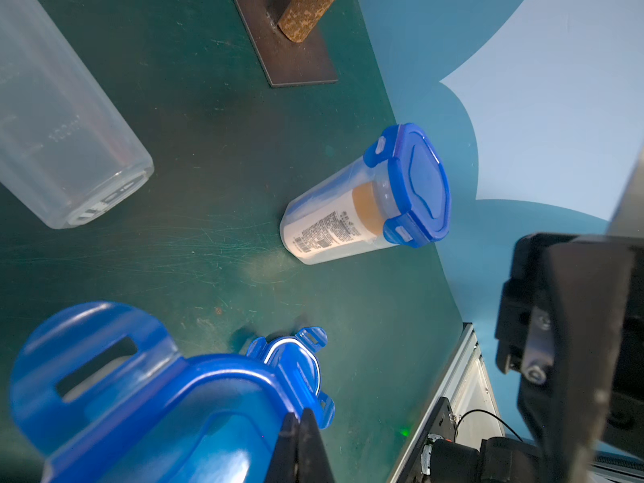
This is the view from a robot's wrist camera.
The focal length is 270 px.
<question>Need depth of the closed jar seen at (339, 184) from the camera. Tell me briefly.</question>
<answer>It's 22.7 cm away.</answer>
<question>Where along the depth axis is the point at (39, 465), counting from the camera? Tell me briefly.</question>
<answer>It's roughly 12.4 cm from the lens.</answer>
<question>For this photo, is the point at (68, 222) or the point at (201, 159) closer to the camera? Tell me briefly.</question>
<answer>The point at (68, 222) is the nearer one.</answer>
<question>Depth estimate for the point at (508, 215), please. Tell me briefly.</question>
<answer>I'd say 51.0 cm.</answer>
